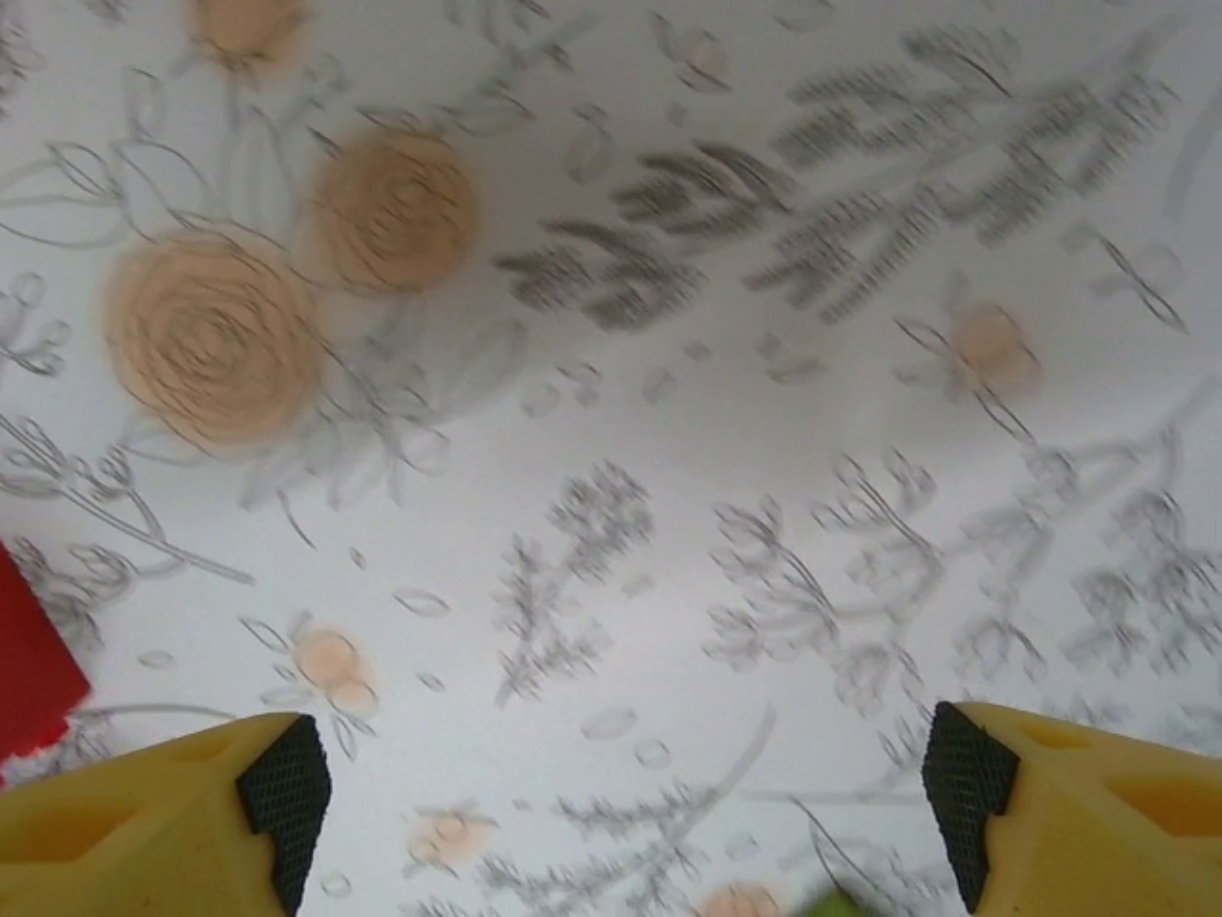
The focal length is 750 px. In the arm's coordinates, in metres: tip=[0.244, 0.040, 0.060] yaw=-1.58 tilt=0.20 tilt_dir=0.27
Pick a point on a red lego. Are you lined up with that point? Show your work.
Red lego: at (27, 652)
Spot straight below the gripper: (636, 580)
Offset right in the picture ≈ -0.119 m
Offset up in the picture ≈ -0.012 m
Picture right, in the arm's axes = (cos(yaw), sin(yaw)) = (cos(-1.58), sin(-1.58)) = (-0.009, -1.000)
Picture up, in the arm's axes = (-sin(yaw), cos(yaw)) = (1.000, -0.009)
Move = offset right × picture right + offset up × picture up = -0.119 × (-0.009, -1.000) + (-0.012) × (1.000, -0.009) = (-0.011, 0.119) m
New position = tip + move = (0.244, 0.040) + (-0.011, 0.119) = (0.233, 0.159) m
Distance to move = √((-0.011)² + 0.119²) = 0.120 m
Lined up (within 0.02 m)? 0.120 ≥ 0.02, so no
